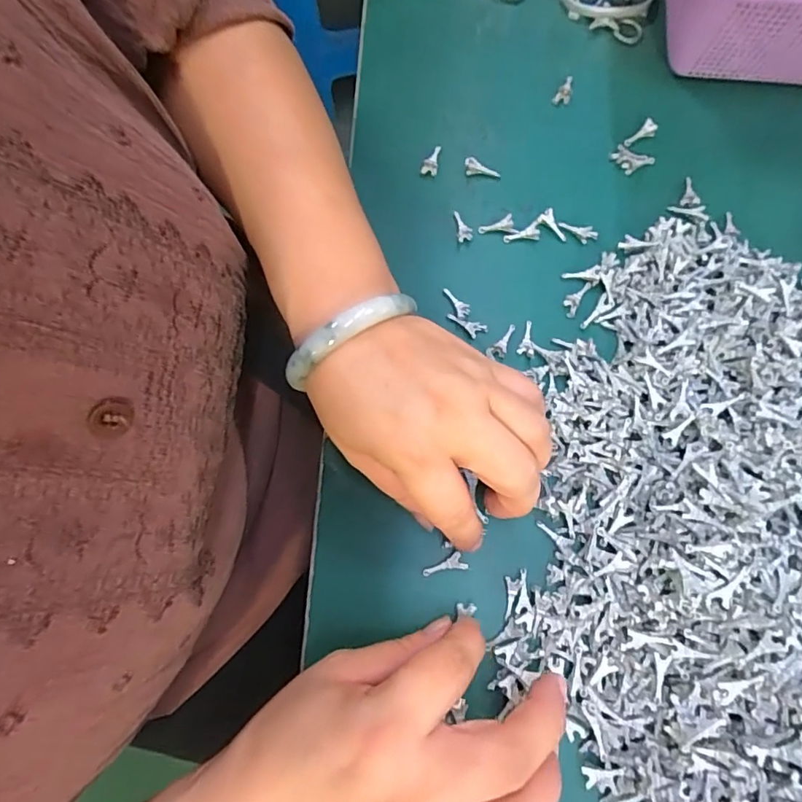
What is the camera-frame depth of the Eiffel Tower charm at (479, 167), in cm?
30.3
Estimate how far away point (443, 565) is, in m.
0.244
